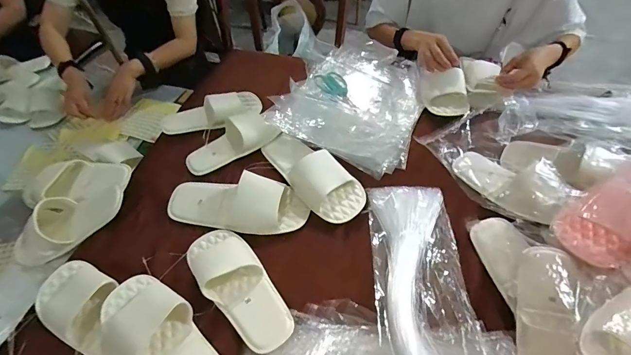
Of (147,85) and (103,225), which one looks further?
(147,85)

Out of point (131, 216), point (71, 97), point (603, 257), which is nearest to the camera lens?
point (603, 257)

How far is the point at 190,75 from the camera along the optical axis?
1336 mm

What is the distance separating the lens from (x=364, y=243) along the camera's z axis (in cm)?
60.4

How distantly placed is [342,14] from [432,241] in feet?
3.15

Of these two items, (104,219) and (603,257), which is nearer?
(603,257)

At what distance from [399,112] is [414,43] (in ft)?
0.74

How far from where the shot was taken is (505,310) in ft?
1.72

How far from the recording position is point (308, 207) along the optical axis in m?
0.65

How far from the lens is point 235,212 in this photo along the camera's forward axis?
2.051 feet

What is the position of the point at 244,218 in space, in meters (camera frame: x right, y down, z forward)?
(-0.130, 0.075, 0.617)

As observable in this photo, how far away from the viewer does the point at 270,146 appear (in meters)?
0.75

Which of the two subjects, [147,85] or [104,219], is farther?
[147,85]

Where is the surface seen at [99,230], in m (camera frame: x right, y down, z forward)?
(-0.416, 0.102, 0.648)

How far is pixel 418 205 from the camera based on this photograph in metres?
0.62

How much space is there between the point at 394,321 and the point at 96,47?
1.86 meters

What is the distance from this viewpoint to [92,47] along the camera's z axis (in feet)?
5.21

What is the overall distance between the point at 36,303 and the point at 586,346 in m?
0.78

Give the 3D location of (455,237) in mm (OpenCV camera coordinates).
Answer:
(248, 106, 594)

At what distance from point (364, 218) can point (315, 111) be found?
10.13 inches

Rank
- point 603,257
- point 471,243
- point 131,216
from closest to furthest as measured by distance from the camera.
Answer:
1. point 603,257
2. point 471,243
3. point 131,216

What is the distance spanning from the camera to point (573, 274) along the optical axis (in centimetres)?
47.3

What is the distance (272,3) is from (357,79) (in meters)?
0.67
